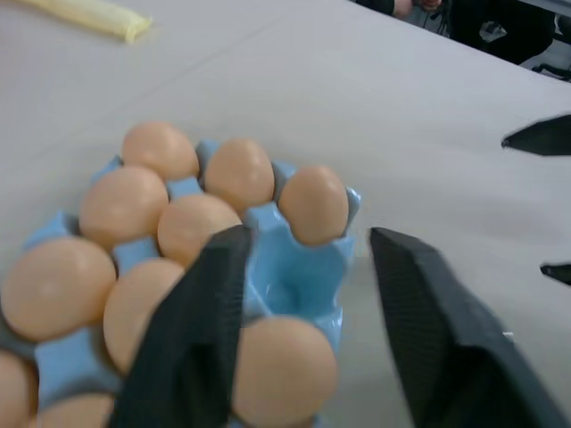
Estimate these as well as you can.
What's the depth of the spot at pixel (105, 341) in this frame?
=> 13.1 cm
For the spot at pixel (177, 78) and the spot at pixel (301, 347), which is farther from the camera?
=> The spot at pixel (177, 78)
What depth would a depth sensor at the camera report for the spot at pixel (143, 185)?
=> 17.3 cm
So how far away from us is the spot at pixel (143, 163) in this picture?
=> 19.3 cm
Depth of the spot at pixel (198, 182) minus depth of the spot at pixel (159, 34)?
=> -18.7 cm
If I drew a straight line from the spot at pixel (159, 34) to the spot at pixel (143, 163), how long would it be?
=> 26.9 cm
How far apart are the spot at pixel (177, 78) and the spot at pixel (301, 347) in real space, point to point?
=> 30.1 cm
